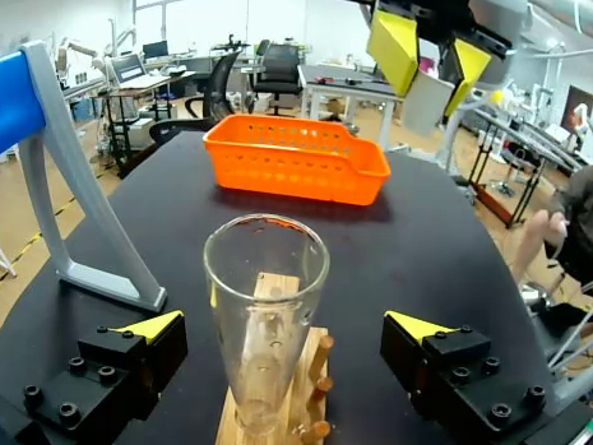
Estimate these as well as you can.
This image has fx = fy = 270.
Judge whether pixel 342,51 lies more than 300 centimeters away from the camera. Yes
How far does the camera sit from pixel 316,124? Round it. About 49 centimeters
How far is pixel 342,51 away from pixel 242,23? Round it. About 194 centimeters
